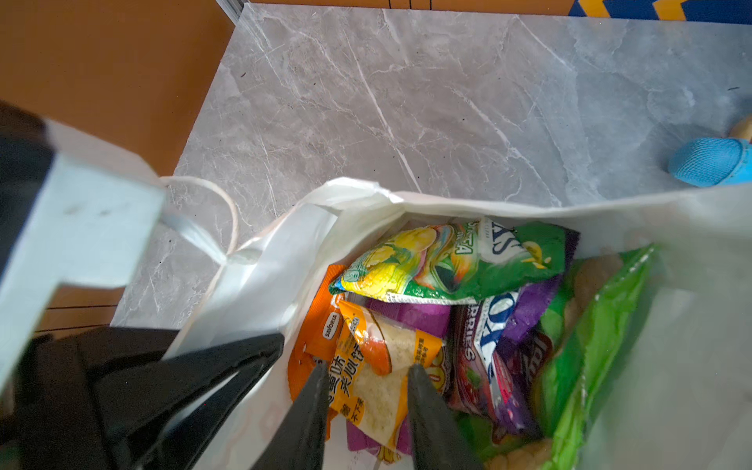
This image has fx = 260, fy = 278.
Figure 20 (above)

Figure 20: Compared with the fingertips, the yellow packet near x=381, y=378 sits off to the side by 0.012 metres to the right.
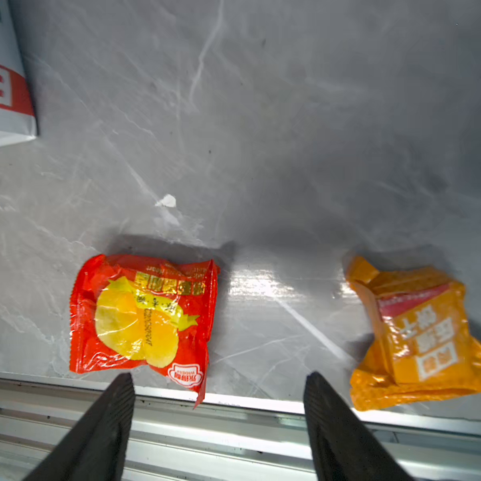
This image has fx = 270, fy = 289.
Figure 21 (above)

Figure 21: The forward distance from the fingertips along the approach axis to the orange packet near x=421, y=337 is 0.020 metres.
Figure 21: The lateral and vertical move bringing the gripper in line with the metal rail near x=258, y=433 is 0.028 metres to the right and 0.104 metres down.
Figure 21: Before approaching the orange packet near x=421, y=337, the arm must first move 0.086 metres to the right and 0.001 metres up.
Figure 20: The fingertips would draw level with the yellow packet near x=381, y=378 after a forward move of 0.062 metres.
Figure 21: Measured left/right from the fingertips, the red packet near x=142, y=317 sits 0.041 metres to the left.
